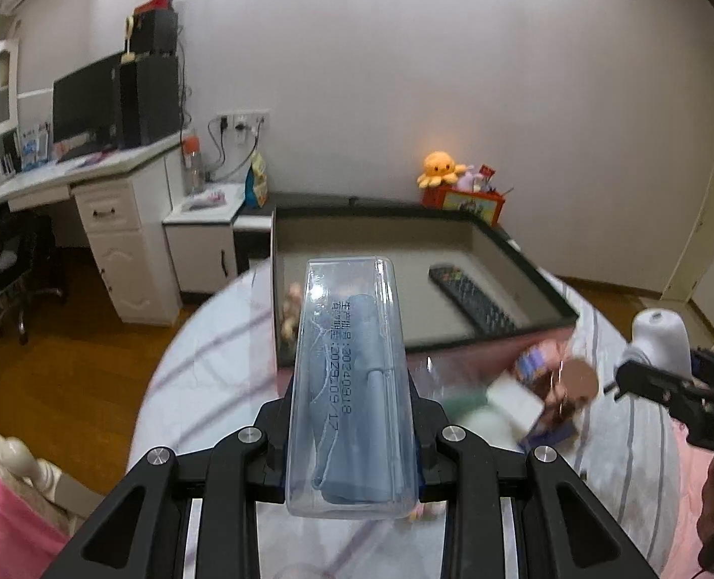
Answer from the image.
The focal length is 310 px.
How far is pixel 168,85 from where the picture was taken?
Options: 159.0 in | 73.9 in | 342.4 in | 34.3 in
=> 34.3 in
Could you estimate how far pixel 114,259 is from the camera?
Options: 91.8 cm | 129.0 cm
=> 91.8 cm
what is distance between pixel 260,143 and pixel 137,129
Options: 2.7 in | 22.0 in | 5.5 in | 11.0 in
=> 22.0 in
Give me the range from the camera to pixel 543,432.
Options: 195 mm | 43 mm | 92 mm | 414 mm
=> 195 mm
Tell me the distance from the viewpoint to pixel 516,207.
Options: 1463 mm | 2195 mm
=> 1463 mm
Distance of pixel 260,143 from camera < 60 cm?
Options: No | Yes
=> No
